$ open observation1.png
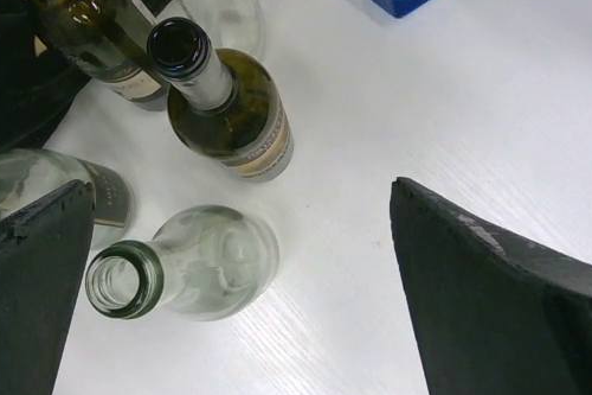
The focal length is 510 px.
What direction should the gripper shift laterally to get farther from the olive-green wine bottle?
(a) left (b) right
b
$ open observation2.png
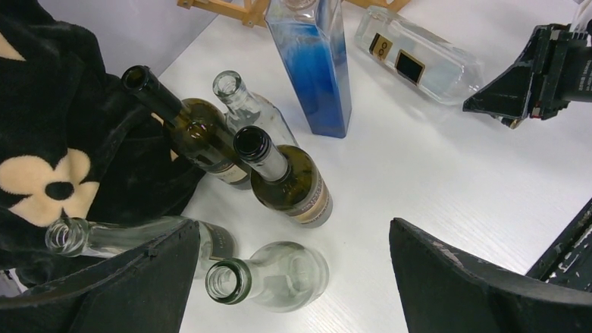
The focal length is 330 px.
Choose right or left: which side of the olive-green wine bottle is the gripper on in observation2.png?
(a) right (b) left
a
